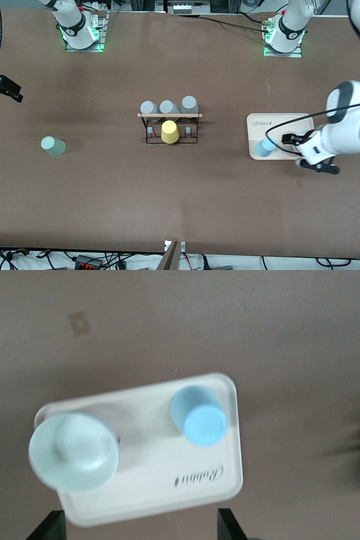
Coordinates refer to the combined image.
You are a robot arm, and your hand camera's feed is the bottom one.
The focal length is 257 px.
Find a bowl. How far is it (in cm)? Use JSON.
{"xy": [73, 452], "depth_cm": 39.4}
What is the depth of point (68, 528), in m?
0.451
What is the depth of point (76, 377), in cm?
37.4
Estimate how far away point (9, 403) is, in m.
0.378
